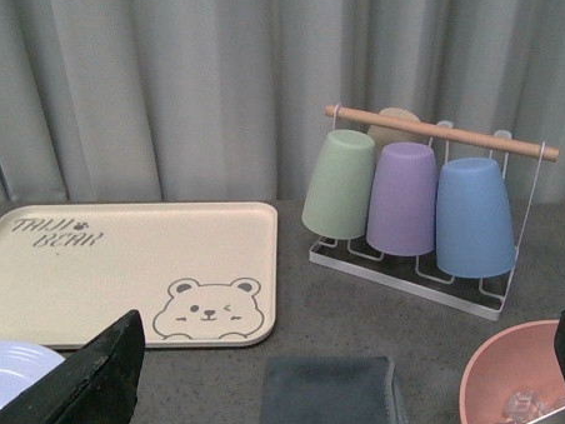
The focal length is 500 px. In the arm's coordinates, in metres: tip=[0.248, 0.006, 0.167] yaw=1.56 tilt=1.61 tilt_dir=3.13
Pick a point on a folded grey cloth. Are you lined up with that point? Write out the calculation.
Folded grey cloth: pixel (335, 423)
Going straight down, the gripper lands: below the picture
Offset right in the picture ≈ 0.016 m
Offset up in the picture ≈ 0.206 m
Picture right, in the arm's axes = (cos(yaw), sin(yaw)) = (cos(1.56), sin(1.56)) = (0.011, 1.000)
Picture up, in the arm's axes = (-sin(yaw), cos(yaw)) = (-1.000, 0.011)
Move = offset right × picture right + offset up × picture up = 0.016 × (0.011, 1.000) + 0.206 × (-1.000, 0.011) = (-0.206, 0.018) m
Goal = tip + move = (0.248, 0.006) + (-0.206, 0.018) = (0.042, 0.024) m
Length of the move = √((-0.206)² + 0.018²) = 0.207 m
Lined up (within 0.02 m)? 0.207 ≥ 0.02, so no
